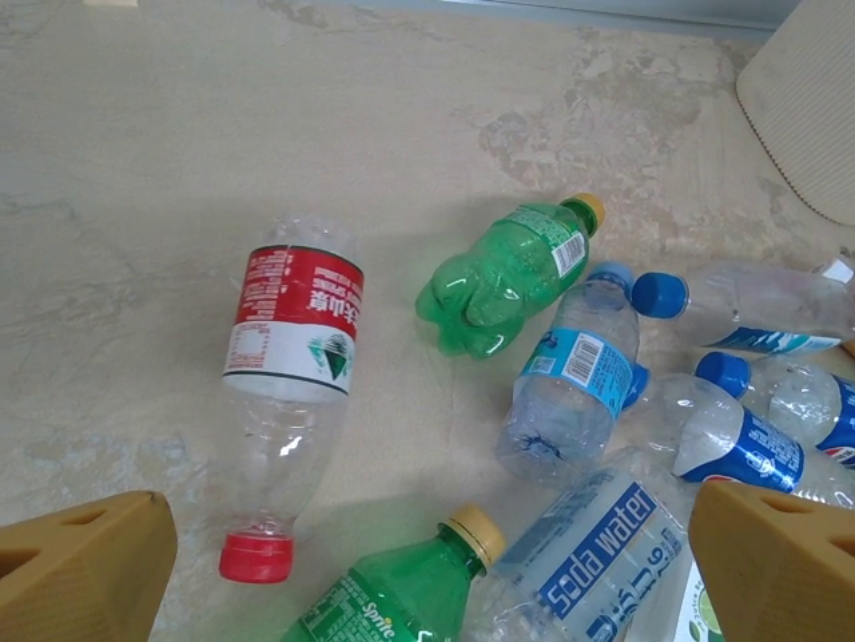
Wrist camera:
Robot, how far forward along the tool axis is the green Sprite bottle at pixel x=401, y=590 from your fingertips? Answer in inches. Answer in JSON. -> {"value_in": 3.1}
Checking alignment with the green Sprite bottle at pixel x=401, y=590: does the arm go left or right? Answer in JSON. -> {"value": "left"}
